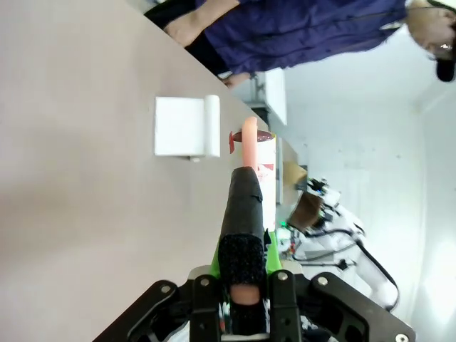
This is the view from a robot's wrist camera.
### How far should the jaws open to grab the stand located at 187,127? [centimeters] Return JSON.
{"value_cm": 11.4}

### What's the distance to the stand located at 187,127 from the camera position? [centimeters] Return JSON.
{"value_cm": 43.8}

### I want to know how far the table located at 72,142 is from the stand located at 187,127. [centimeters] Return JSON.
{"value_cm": 21.1}

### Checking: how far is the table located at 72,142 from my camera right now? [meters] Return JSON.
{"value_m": 0.267}

